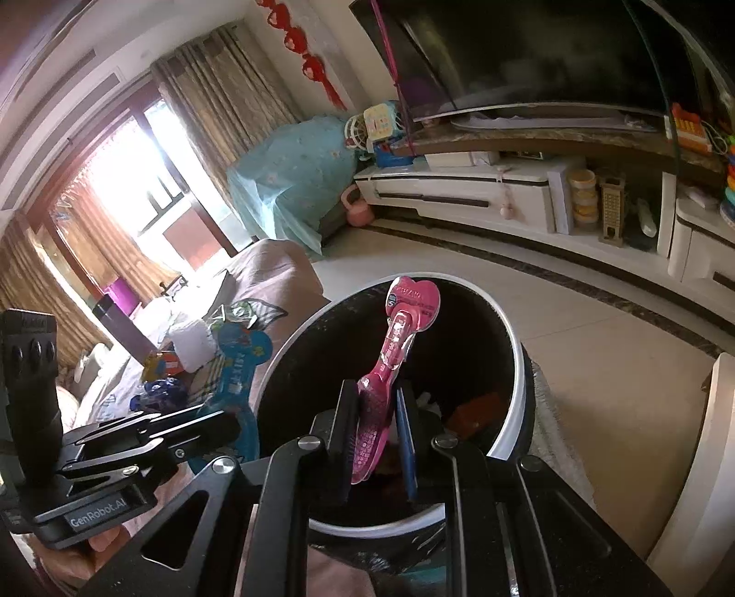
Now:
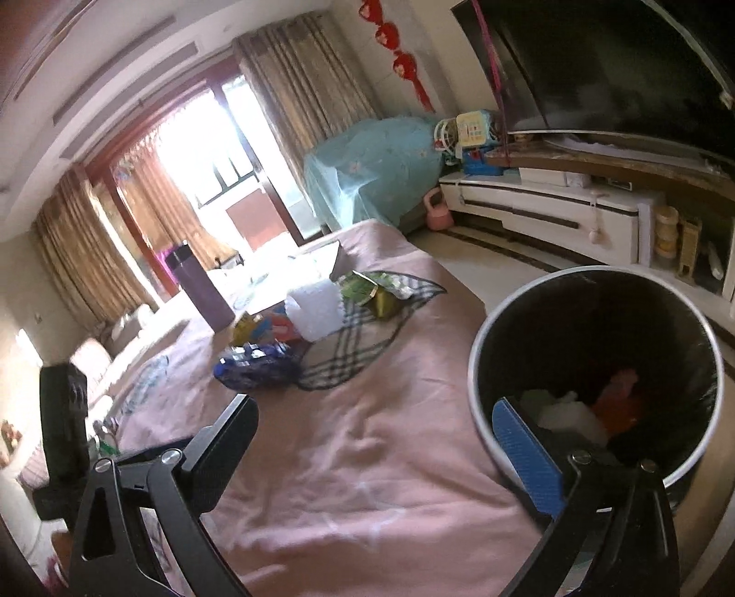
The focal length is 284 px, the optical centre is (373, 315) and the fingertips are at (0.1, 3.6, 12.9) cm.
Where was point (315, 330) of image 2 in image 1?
[190, 363]
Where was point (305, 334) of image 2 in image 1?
[185, 367]
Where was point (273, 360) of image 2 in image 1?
[165, 392]
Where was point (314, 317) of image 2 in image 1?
[188, 353]
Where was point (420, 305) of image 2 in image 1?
[261, 331]
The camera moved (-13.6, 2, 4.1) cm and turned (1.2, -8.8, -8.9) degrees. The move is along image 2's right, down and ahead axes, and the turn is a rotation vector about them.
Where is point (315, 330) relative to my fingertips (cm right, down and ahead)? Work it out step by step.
Same point in image 1: (190, 363)
Lens distortion: too large to triangulate
Depth ~ 31.7 cm
Right of the camera = (x - centre x) * depth / focal length = (315 - 373) * 31.7 / 284 = -6.5 cm
Down from the camera = (y - centre y) * depth / focal length = (330 - 315) * 31.7 / 284 = 1.7 cm
From the fingertips = (right, down, depth) - fingertips = (-6.5, 1.7, 31.7) - (0.1, 3.6, 12.9) = (-6.6, -1.9, 18.8) cm
Is that point where the fingertips would close? no
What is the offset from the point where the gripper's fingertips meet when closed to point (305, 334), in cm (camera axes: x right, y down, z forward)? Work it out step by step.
Same point in image 1: (185, 367)
Lens distortion: too large to triangulate
Depth ~ 32.0 cm
Right of the camera ~ -7.9 cm
Down from the camera ~ 2.2 cm
From the fingertips = (right, down, depth) - fingertips = (-7.9, 2.2, 32.0) - (0.1, 3.6, 12.9) = (-8.0, -1.4, 19.1) cm
Is that point where the fingertips would close? no
